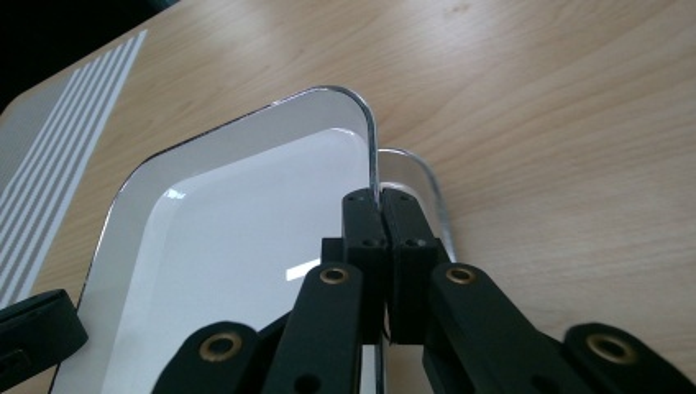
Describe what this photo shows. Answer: A black gripper is closed at the edge of a white, round-cornered tray on a light wooden table. Part of another object with a rounded rim shows just behind it. A grey and white striped item lies on the table at the left.
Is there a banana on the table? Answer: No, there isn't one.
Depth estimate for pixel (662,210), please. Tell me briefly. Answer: 5.1 in, roughly.
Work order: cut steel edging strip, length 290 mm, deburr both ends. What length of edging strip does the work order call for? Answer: The work order calls for a length of 290 mm.
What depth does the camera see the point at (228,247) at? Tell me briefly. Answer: About 6.7 in from the camera.
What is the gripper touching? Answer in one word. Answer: Tray
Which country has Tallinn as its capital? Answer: Tallinn is the capital of Estonia.
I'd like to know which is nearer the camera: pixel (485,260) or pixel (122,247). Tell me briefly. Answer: pixel (485,260)
